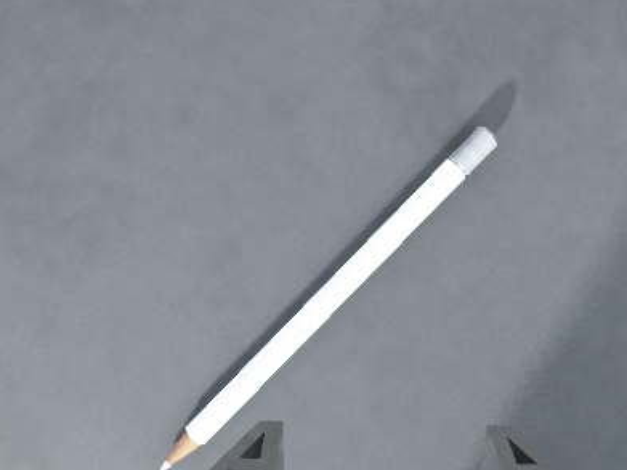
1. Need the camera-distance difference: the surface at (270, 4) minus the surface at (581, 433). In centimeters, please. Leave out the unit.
-3.3
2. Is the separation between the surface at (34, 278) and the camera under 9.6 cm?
No
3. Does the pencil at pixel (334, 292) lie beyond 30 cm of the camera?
No
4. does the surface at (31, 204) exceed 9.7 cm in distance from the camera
Yes
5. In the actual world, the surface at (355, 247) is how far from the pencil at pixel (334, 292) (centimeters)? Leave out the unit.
1.5
